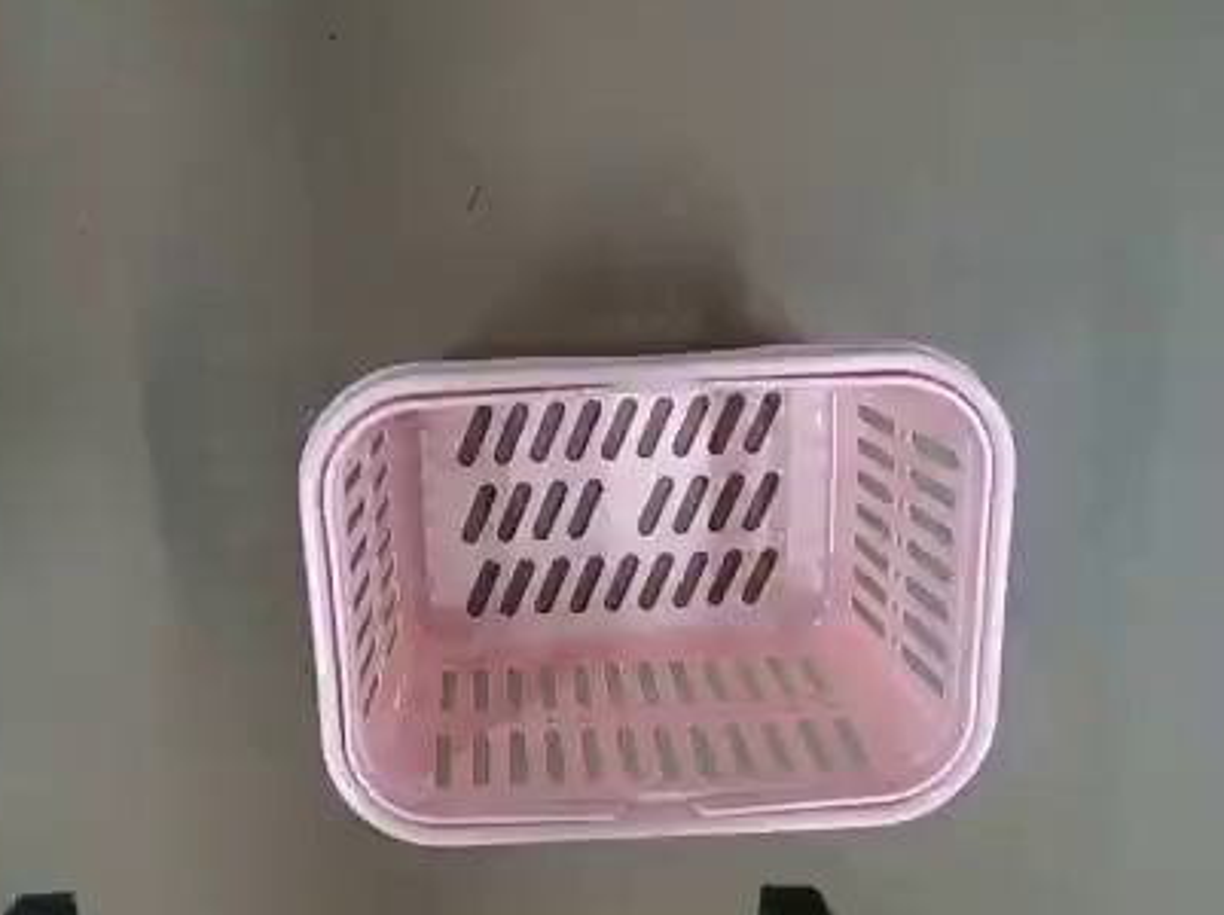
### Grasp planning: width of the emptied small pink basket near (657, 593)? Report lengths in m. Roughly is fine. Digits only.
0.27

